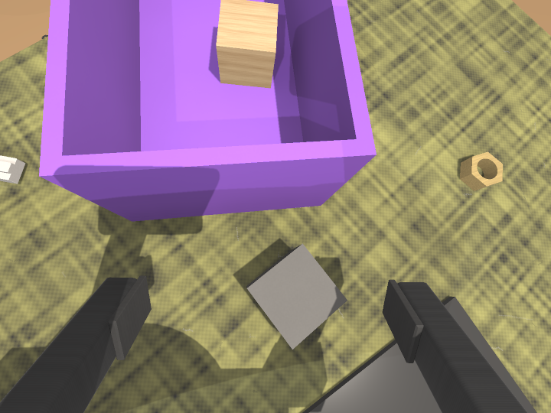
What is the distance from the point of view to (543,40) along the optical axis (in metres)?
0.22

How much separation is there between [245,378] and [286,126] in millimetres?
137

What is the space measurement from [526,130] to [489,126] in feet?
0.09

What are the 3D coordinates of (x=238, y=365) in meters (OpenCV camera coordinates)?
(-0.018, 0.079, 0.149)

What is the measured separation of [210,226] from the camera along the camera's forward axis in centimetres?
16.3

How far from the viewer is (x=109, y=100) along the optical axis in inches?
5.00

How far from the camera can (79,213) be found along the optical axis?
0.516 ft

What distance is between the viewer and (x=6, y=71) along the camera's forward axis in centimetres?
17.1

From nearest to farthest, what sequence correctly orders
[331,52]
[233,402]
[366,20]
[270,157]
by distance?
[270,157] < [331,52] < [233,402] < [366,20]

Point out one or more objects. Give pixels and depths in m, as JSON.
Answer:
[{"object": "bin", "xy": [183, 102], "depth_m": 0.174}, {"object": "block", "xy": [296, 294], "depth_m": 0.129}, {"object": "nut", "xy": [487, 168], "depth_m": 0.184}]

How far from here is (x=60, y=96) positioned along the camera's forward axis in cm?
9.3

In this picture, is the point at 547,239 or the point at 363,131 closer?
the point at 363,131

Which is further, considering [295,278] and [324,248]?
[324,248]

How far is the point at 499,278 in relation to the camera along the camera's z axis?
173mm

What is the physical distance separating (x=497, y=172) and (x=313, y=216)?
0.11 meters

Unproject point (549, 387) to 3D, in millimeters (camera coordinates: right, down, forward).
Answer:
(148, 98, 162)

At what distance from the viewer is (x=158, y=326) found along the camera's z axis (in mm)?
149

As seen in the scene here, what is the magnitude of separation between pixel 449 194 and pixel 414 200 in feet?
0.08
